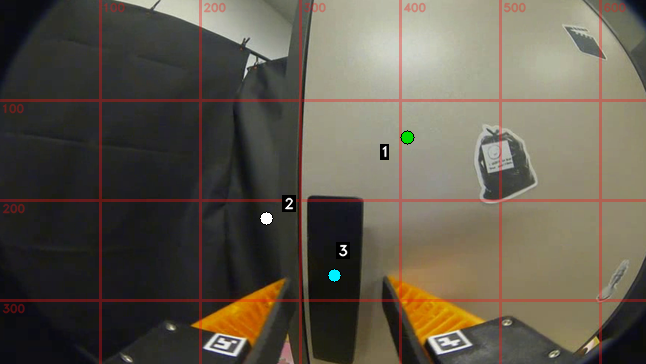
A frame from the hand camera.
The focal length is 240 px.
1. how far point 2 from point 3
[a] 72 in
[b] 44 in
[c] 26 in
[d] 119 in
c
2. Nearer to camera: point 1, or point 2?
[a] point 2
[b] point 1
b
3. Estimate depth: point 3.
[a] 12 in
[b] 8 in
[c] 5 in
c
